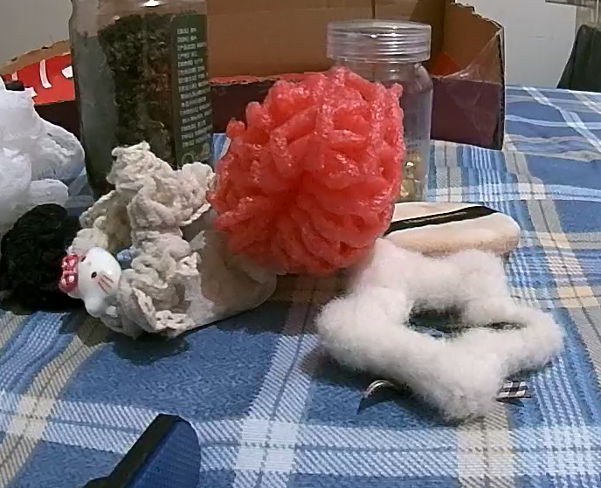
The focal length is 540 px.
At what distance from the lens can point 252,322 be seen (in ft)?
0.517

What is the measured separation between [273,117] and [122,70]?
88 millimetres

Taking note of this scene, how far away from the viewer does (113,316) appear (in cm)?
14.7

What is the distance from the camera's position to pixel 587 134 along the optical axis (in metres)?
0.324

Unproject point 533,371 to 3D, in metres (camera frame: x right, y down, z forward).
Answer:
(0.058, 0.032, 0.124)

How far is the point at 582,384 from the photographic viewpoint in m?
0.118

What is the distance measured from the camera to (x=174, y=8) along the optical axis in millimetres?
187

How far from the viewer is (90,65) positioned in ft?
0.620

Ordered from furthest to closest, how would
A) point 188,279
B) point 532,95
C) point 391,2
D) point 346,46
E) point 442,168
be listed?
point 391,2 → point 532,95 → point 442,168 → point 346,46 → point 188,279

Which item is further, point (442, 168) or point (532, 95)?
point (532, 95)

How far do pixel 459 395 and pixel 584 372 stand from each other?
0.040 metres

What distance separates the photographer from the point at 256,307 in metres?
0.164

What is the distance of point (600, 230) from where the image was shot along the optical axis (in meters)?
0.190

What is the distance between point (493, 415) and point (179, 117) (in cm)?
15.5

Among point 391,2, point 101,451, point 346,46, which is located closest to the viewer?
point 101,451

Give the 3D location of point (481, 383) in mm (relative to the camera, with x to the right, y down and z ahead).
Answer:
(39, 31, 111)

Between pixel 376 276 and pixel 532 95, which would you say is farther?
pixel 532 95

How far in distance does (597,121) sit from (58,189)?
35.7cm

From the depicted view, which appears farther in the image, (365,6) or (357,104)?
(365,6)

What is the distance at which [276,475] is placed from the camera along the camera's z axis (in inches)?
4.11

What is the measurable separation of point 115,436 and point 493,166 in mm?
223

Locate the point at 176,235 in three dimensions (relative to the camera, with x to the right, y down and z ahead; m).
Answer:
(-0.034, -0.003, 0.145)

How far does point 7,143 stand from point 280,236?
10.4 centimetres
